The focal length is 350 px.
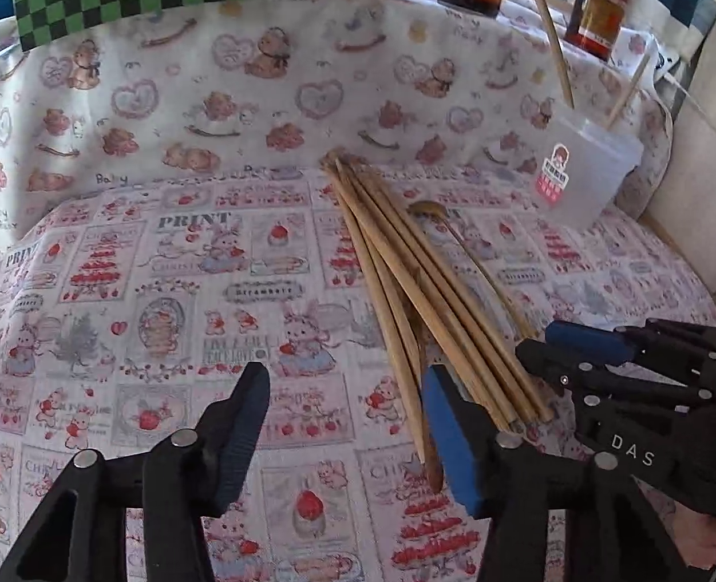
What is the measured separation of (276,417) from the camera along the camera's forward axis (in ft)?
0.48

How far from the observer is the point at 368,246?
22.0 centimetres

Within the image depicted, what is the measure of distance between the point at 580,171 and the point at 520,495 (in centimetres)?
27.8

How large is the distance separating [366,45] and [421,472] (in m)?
0.26

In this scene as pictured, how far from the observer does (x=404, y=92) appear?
24.1 cm

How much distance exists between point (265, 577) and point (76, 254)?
0.745ft

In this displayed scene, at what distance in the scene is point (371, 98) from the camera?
0.776ft

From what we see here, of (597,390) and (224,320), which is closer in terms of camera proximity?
(597,390)

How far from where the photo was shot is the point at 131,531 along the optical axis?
99 millimetres

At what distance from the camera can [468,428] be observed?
8.2 centimetres

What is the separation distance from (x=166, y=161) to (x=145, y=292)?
4.69 inches

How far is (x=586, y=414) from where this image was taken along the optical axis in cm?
10.5

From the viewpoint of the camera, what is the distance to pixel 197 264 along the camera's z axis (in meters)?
0.20

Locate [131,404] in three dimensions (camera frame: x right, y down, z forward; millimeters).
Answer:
(-107, 55, 137)

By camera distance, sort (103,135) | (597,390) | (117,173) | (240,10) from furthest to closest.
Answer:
1. (117,173)
2. (103,135)
3. (240,10)
4. (597,390)

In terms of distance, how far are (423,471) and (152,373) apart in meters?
0.14

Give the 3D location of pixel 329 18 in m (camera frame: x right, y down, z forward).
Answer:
(-0.017, -0.178, 0.179)

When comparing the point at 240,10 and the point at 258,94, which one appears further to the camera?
the point at 258,94

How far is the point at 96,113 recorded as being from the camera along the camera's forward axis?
171 millimetres

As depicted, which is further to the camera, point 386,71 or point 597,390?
point 386,71

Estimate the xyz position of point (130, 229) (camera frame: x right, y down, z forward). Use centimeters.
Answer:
(-16.0, -4.3, 20.7)

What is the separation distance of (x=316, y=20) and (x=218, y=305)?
0.626ft

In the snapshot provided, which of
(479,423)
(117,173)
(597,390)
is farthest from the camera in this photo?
(117,173)
